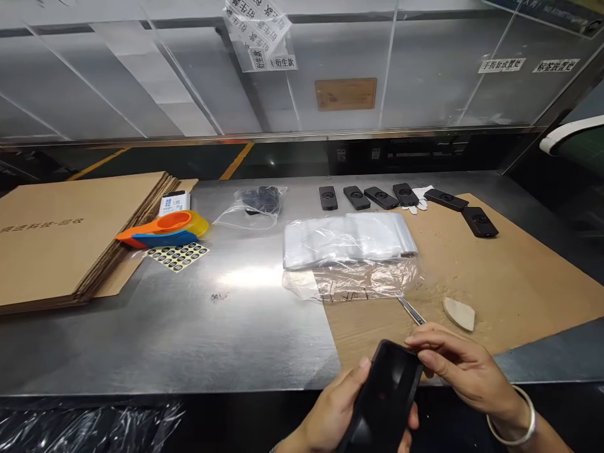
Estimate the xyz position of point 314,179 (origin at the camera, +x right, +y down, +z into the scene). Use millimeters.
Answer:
(46, -211, 687)

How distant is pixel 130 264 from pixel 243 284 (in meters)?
0.309

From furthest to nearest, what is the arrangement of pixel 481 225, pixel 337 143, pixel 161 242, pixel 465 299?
pixel 337 143, pixel 161 242, pixel 481 225, pixel 465 299

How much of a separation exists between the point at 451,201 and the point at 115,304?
0.861m

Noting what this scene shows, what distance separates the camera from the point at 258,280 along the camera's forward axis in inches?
18.18

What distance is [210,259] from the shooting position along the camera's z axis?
0.539m

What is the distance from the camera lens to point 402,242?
41.8cm

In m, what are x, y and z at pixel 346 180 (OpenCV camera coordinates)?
(0.150, -0.203, 0.653)

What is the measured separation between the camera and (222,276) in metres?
0.491

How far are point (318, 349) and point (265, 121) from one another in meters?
0.697

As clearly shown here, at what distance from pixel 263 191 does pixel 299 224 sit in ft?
0.635

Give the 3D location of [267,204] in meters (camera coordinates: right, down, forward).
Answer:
(-0.085, -0.080, 0.563)

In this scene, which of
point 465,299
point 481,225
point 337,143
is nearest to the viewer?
point 465,299

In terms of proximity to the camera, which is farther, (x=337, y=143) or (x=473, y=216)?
(x=337, y=143)

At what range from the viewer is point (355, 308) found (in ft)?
1.216

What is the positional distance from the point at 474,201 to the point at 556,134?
0.767 feet

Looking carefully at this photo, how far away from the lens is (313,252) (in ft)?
1.486

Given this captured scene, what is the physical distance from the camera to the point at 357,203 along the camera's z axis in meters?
0.558

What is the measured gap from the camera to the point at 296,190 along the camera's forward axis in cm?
65.7

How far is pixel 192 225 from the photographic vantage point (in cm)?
58.6

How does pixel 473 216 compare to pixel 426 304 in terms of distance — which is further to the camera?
pixel 473 216

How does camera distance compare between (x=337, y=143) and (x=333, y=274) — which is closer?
(x=333, y=274)

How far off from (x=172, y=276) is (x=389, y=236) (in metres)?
0.511
